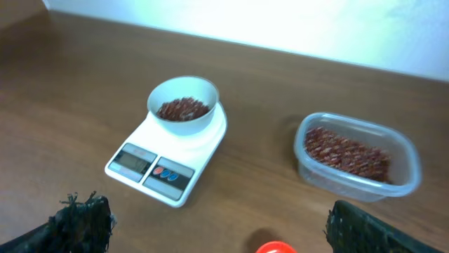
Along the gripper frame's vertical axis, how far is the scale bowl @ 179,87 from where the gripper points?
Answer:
down by 42 millimetres
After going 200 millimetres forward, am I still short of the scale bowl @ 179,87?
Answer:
yes
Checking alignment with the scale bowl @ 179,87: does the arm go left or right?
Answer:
left
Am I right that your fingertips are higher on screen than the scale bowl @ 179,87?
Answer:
no
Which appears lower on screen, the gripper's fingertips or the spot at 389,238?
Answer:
the spot at 389,238
